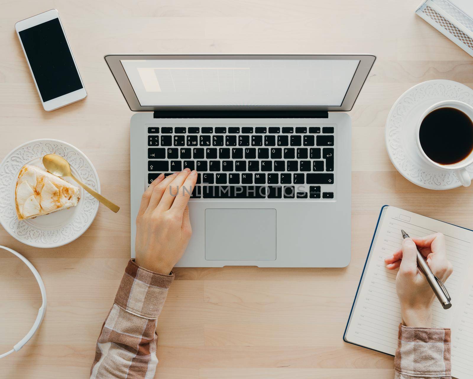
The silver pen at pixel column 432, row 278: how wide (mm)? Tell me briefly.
My estimate is 12mm.
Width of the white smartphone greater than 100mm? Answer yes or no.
no
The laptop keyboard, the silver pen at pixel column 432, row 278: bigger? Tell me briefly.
bigger is the laptop keyboard
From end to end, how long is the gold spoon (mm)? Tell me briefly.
I'd guess 130mm.
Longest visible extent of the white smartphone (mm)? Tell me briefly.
Around 142mm long.
